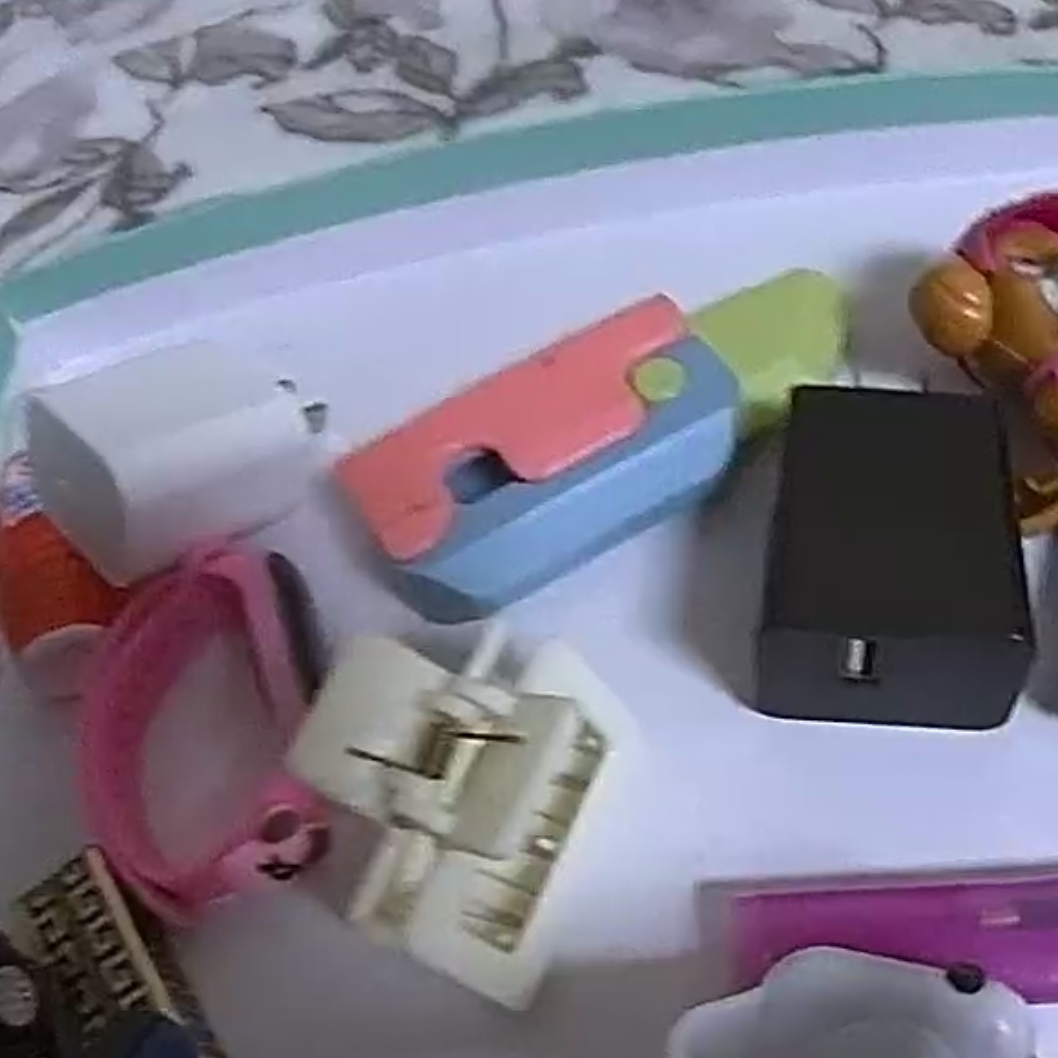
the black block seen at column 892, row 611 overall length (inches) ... 2
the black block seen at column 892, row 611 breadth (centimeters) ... 4
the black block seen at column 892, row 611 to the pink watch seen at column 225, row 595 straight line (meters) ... 0.12
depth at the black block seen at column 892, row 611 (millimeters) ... 160
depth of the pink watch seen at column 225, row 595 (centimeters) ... 20
